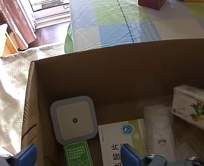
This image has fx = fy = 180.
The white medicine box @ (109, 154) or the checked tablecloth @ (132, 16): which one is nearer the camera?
white medicine box
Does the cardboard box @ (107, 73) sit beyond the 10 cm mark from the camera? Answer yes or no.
yes
